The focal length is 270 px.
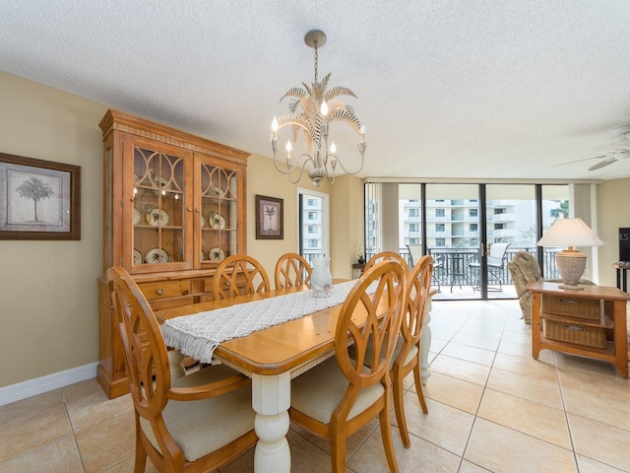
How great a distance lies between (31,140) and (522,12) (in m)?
3.22

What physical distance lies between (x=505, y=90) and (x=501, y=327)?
287 centimetres

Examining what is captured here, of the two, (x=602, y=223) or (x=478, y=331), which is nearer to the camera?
(x=478, y=331)

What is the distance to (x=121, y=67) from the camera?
71.4 inches

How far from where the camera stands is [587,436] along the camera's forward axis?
5.06ft

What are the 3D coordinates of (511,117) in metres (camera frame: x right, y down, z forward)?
(1.88, -1.14, 2.58)

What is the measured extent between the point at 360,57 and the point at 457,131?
5.62 ft

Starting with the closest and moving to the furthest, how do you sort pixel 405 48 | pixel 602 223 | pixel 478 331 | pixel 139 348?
pixel 139 348 < pixel 405 48 < pixel 478 331 < pixel 602 223

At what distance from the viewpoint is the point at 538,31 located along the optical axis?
4.92 ft

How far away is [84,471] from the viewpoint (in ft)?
4.35

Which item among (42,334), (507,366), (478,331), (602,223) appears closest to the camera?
(42,334)

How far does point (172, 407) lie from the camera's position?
1082mm

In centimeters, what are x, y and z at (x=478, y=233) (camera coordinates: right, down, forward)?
(314, -7, 514)

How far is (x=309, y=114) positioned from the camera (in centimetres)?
169

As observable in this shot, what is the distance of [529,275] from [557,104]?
1.98m

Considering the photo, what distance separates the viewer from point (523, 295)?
3430 mm

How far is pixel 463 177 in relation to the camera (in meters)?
4.93

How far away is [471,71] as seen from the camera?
187 cm

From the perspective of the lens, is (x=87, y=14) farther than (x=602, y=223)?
No

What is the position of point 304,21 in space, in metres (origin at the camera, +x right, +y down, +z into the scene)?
(-0.06, -1.14, 1.43)

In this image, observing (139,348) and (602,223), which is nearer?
(139,348)

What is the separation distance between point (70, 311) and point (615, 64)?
433cm

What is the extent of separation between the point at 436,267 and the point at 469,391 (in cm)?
383
